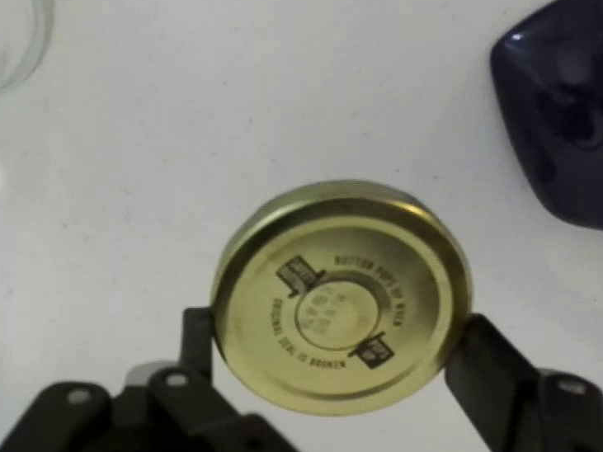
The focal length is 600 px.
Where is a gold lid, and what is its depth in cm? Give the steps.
Location: (344, 304)
Edges: (215, 318), (470, 277)
Apparent span = √((470 − 215)² + (318 − 277)²) = 258 px
Actual span ≈ 6.5 cm
Depth = focal length × actual span ÷ apparent span = 600 × 6.5 ÷ 258 = 15.1 cm
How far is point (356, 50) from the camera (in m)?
0.21
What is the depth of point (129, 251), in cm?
27.7
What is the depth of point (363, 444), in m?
0.34
